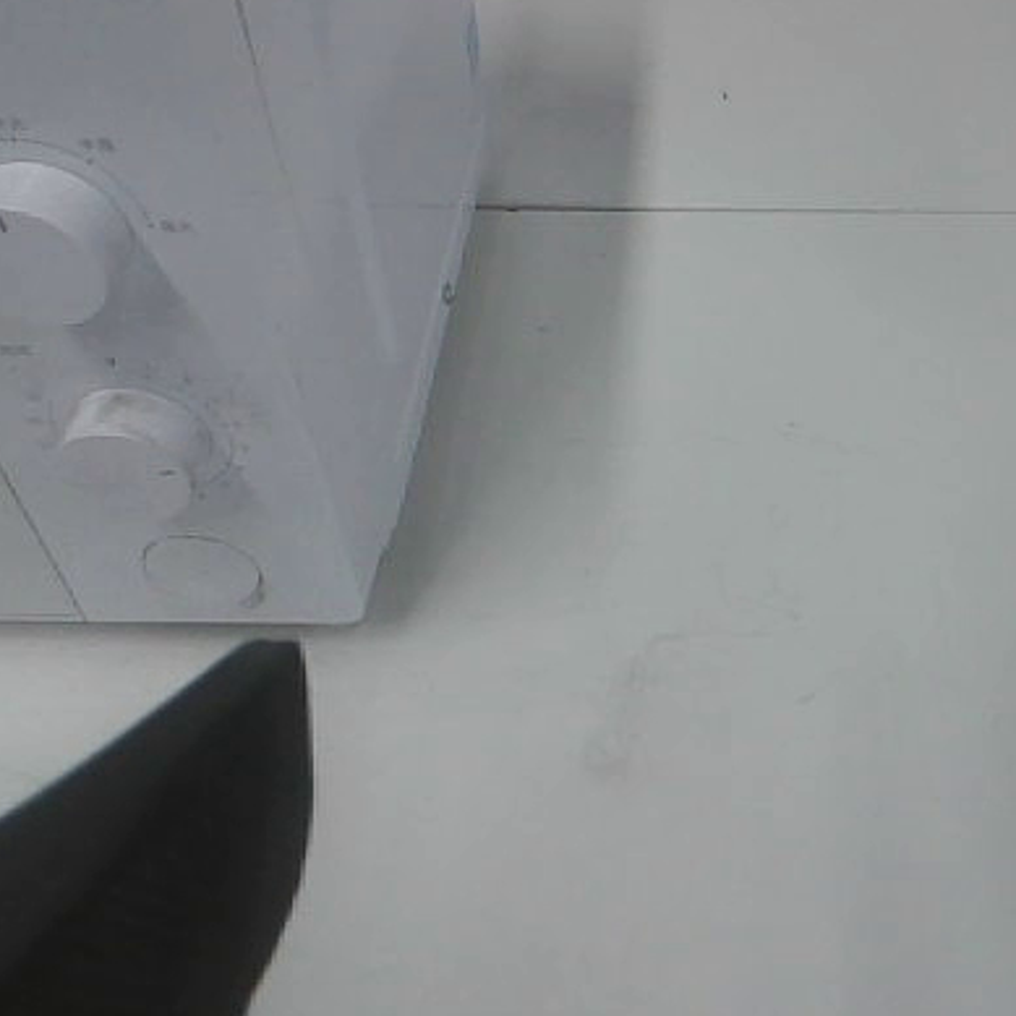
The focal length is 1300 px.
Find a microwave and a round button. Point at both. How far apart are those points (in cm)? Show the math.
Microwave: at (171, 100), depth: about 29.4 cm
Round button: at (37, 238), depth: about 30.0 cm
Offset across the image: about 4.4 cm
Depth offset = 30.0 - 29.4 = 0.6 cm
Total distance = sqrt(offset across the image^2 + depth offset^2) = sqrt(4.4^2 + 0.6^2) = 4.4 cm
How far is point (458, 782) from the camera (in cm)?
40.9
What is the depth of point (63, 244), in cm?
30.1
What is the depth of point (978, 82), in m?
0.69
